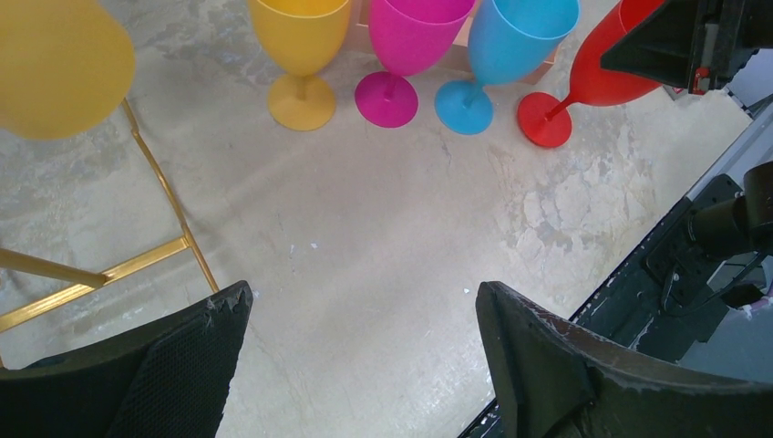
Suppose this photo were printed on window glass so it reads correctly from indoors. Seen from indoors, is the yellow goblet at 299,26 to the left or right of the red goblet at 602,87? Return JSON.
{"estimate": "left"}
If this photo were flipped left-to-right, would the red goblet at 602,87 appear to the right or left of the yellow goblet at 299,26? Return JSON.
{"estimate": "left"}
